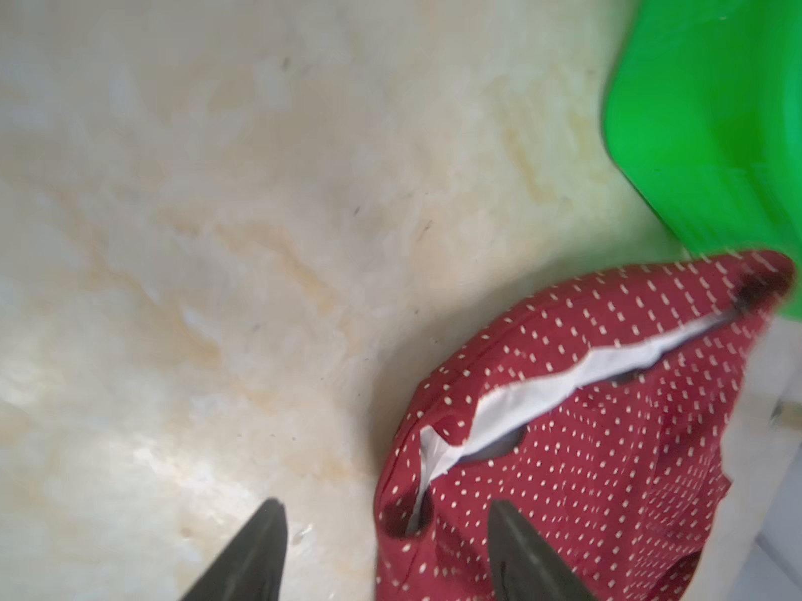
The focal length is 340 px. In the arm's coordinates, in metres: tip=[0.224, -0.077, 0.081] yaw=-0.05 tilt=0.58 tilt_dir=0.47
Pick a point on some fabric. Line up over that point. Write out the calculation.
Fabric: at (586, 442)
Where the gripper would land: (297, 401)
Error right in the image ≈ 0.183 m
Error up in the image ≈ -0.056 m
Image right, in the arm's axes = (cos(yaw), sin(yaw)) = (cos(-0.05), sin(-0.05)) = (0.999, -0.050)
Image up, in the arm's axes = (-sin(yaw), cos(yaw)) = (0.050, 0.999)
Move = error right × image right + error up × image up = 0.183 × (0.999, -0.050) + (-0.056) × (0.050, 0.999) = (0.180, -0.065) m
New position = tip + move = (0.224, -0.077) + (0.180, -0.065) = (0.404, -0.142) m
Distance to move = √(0.180² + (-0.065)²) = 0.191 m
Lined up already (within 0.02 m)? 0.191 ≥ 0.02, so no
